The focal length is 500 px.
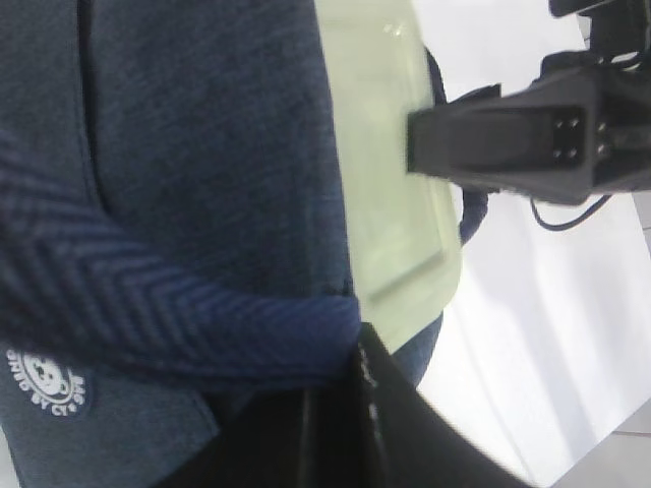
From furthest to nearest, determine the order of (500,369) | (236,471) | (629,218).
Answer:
(629,218)
(500,369)
(236,471)

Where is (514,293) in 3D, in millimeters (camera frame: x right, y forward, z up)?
(164, 437, -57)

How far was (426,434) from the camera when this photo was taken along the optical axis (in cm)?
7.7

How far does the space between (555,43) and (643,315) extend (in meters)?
0.330

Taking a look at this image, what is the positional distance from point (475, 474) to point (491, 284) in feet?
1.226

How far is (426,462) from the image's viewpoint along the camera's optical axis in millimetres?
70

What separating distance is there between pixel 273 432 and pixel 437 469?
0.084 ft

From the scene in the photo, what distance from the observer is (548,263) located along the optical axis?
0.482 m

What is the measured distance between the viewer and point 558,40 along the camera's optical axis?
58.2 centimetres

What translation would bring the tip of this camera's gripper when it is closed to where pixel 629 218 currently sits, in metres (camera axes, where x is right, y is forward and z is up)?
(0.366, 0.495, 0.047)

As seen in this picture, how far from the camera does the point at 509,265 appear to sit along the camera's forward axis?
0.441 m

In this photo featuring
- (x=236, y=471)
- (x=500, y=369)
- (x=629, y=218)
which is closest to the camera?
(x=236, y=471)

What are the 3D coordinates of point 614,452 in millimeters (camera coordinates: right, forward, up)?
(282, 492, -220)

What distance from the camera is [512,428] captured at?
40.2 centimetres

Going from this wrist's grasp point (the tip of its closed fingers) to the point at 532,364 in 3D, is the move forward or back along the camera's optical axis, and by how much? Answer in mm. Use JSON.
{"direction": "forward", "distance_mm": 315}

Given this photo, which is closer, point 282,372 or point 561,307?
point 282,372

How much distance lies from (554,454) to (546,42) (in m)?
0.425

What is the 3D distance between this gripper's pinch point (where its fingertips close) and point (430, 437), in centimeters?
4.6

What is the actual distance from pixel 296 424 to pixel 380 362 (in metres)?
0.021

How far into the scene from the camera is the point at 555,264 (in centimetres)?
48.9

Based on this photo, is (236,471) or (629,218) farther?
(629,218)

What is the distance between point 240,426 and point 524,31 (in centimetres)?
56.1

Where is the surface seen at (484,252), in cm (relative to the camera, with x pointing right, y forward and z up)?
(13.5, 42.5, -2.1)

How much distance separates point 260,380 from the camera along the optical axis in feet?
0.280

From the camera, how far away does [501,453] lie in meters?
0.389

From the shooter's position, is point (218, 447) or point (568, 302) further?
point (568, 302)

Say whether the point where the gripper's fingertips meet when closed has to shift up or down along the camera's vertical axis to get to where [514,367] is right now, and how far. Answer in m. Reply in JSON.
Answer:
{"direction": "down", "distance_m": 0.081}
